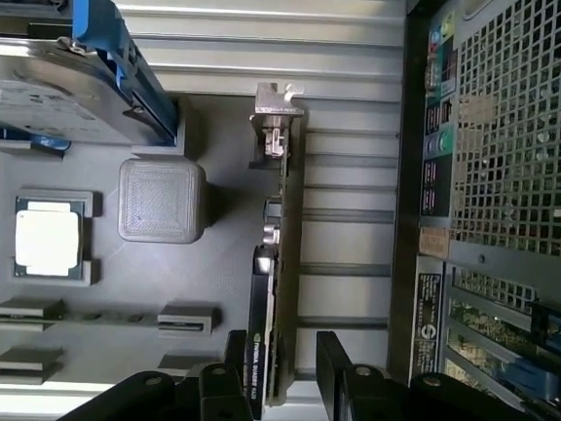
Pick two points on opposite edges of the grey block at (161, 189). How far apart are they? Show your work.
Physical size ≈ 2.9 cm
Endpoints: (160, 243), (163, 158)
Apparent size = √((163 - 160)² + (243 - 158)²) = 85 px
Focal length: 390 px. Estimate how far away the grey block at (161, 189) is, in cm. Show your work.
Depth = focal length · physical size / apparent size = 390 · 2.9 / 85 = 13.3 cm
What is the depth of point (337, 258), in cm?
27.9
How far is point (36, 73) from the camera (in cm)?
13.8
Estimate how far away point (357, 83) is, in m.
0.273
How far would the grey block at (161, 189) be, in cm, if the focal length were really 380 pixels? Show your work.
Depth = focal length · physical size / apparent size = 380 · 2.9 / 85 = 13.0 cm
